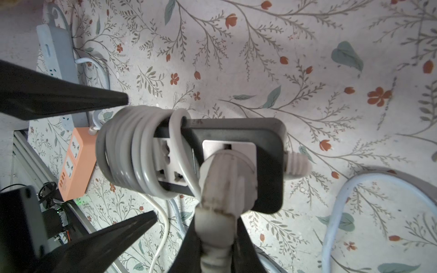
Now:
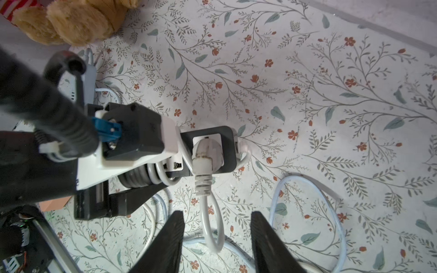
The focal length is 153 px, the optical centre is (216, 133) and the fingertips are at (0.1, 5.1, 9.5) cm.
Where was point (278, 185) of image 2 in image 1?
[344, 189]
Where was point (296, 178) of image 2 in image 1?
[379, 177]
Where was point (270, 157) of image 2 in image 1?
[327, 141]
